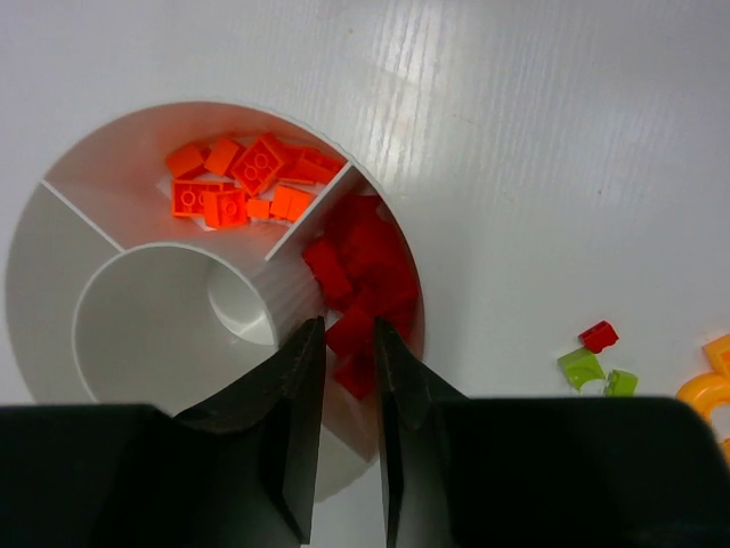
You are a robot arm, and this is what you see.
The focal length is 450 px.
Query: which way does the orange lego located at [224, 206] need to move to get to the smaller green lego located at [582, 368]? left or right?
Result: right
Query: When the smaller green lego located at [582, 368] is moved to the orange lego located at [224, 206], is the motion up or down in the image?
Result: up
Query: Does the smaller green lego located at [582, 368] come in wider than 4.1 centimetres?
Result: no
